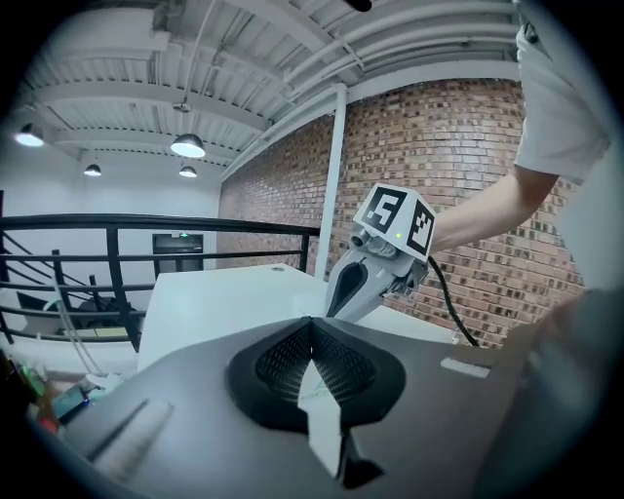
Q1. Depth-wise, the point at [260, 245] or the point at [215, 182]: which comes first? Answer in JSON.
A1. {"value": "point at [260, 245]"}

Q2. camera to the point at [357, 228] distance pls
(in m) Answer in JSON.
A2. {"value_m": 0.19}

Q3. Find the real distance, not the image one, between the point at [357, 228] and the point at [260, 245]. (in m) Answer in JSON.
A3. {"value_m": 2.48}

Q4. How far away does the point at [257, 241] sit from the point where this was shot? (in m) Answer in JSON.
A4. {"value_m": 2.56}

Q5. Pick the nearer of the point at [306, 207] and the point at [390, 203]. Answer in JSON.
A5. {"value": "point at [390, 203]"}

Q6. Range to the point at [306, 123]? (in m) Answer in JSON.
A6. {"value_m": 1.67}

